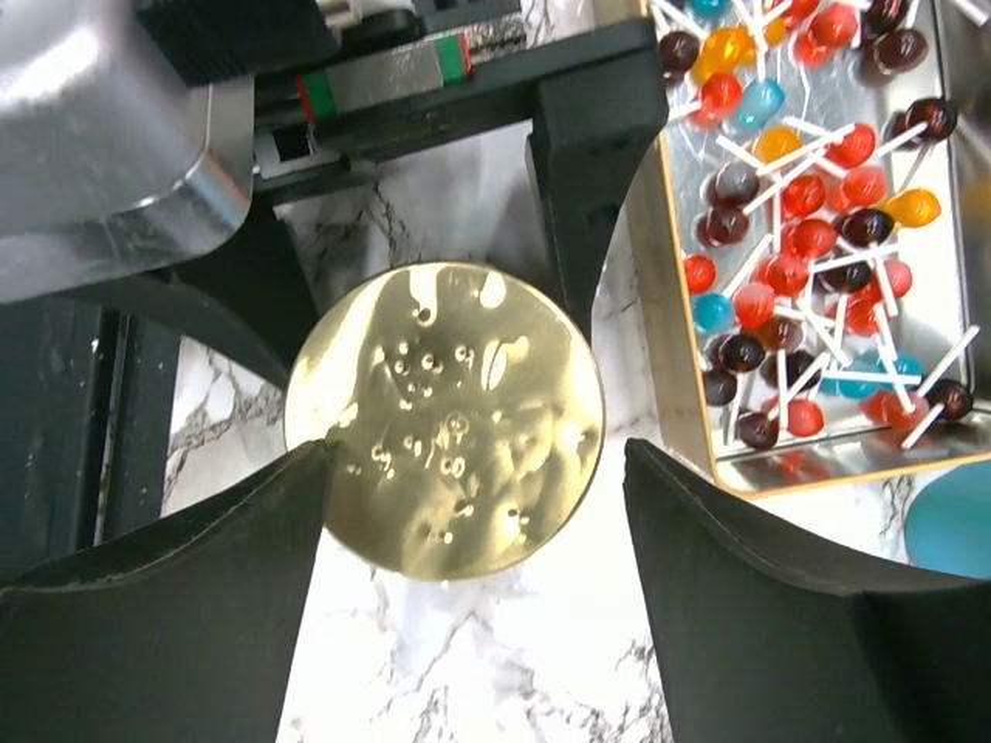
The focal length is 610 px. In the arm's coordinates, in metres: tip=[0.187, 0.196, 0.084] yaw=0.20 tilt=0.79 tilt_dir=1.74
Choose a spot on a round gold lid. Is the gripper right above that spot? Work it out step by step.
Round gold lid: at (452, 386)
Going straight down, the gripper lands at: (475, 452)
Offset right in the image ≈ -0.005 m
Offset up in the image ≈ 0.017 m
Image right, in the arm's axes = (cos(yaw), sin(yaw)) = (cos(0.20), sin(0.20)) = (0.980, 0.199)
Image up, in the arm's axes = (-sin(yaw), cos(yaw)) = (-0.199, 0.980)
Move = offset right * image right + offset up * image up = -0.005 * (0.980, 0.199) + 0.017 * (-0.199, 0.980) = (-0.008, 0.016) m
Target = tip + move = (0.187, 0.196) + (-0.008, 0.016) = (0.179, 0.212) m
Distance to move = sqrt((-0.008)^2 + 0.016^2) = 0.018 m
Lined up (within 0.02 m)? 0.018 < 0.02, so yes
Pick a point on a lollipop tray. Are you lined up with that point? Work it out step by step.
Lollipop tray: at (833, 93)
Going straight down, the gripper lands at: (475, 452)
Offset right in the image ≈ 0.128 m
Offset up in the image ≈ 0.113 m
Image right, in the arm's axes = (cos(yaw), sin(yaw)) = (cos(0.20), sin(0.20)) = (0.980, 0.199)
Image up, in the arm's axes = (-sin(yaw), cos(yaw)) = (-0.199, 0.980)
Move = offset right * image right + offset up * image up = 0.128 * (0.980, 0.199) + 0.113 * (-0.199, 0.980) = (0.103, 0.136) m
Target = tip + move = (0.187, 0.196) + (0.103, 0.136) = (0.290, 0.332) m
Distance to move = sqrt(0.103^2 + 0.136^2) = 0.171 m
Lined up (within 0.02 m)? 0.171 >= 0.02, so no
